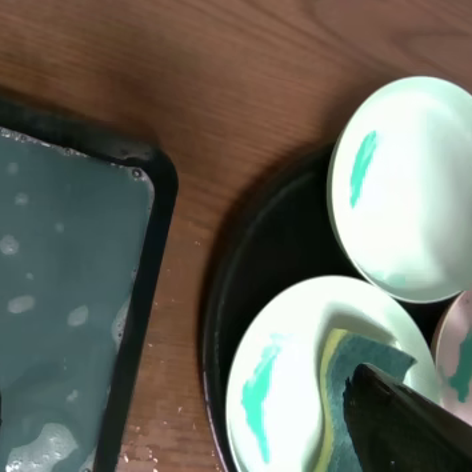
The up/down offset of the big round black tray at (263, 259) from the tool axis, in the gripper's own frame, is 9.2 cm down.
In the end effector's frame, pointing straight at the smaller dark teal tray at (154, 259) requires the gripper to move down.
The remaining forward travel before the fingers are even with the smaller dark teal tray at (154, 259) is 19.0 cm.
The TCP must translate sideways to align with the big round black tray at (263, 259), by 6.9 cm right.
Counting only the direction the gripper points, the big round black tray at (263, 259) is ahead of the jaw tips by 21.9 cm.
